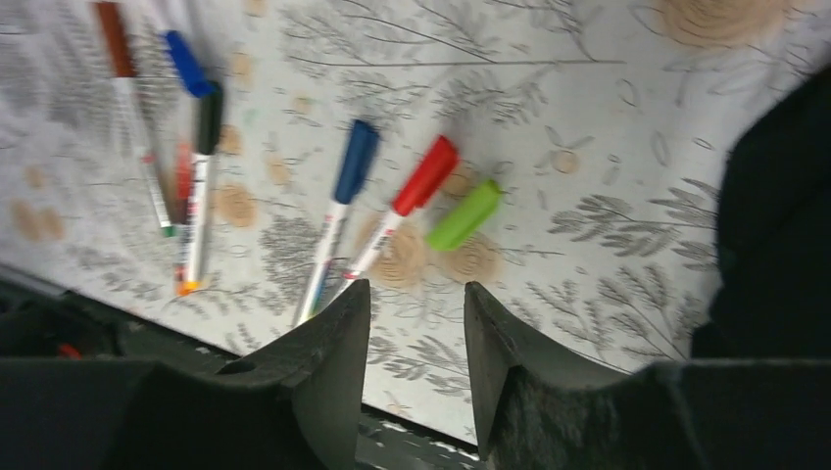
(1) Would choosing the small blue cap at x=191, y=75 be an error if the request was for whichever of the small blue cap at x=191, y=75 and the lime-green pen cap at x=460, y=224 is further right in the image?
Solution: yes
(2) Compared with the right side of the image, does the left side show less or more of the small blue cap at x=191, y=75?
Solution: more
